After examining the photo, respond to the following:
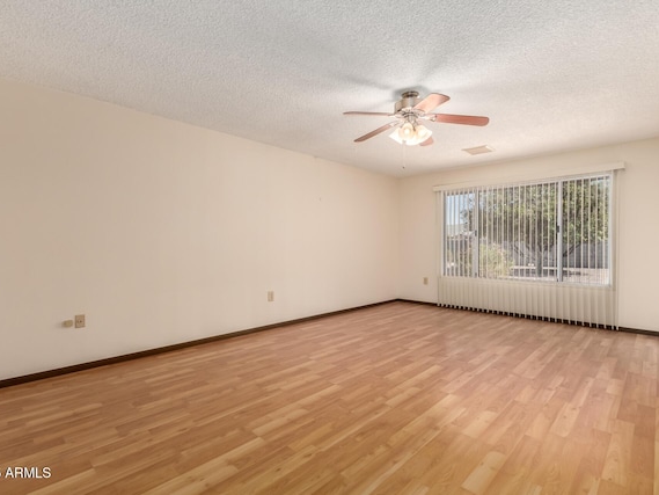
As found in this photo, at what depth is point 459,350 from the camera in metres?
3.52

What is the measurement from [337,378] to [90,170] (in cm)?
289

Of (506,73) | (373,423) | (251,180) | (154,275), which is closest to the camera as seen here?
(373,423)

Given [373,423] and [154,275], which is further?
[154,275]

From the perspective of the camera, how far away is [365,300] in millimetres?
5995

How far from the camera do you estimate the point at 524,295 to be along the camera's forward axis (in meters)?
5.01

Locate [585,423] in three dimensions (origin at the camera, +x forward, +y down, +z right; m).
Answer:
(2.07, 1.10, 1.59)

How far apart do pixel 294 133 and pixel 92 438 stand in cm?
334

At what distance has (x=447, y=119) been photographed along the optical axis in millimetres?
2723

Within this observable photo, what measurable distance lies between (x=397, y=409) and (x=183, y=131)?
11.3ft

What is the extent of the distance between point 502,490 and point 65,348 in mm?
3438

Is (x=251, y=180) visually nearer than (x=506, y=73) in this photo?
No

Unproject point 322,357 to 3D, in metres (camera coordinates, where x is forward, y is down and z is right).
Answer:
(3.36, 1.09, -0.06)

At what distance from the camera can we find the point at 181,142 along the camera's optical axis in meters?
3.75

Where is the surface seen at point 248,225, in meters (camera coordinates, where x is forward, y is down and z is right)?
(4.35, -0.28, -1.02)

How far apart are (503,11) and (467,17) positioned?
186 millimetres

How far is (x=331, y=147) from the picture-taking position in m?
4.64

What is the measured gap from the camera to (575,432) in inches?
77.7

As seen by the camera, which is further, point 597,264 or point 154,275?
point 597,264

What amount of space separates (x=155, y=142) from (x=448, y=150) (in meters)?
3.60

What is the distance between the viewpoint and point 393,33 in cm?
209

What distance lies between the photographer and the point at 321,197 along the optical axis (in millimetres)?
5264

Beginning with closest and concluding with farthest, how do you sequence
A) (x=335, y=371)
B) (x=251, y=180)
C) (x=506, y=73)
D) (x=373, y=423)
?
(x=373, y=423), (x=506, y=73), (x=335, y=371), (x=251, y=180)
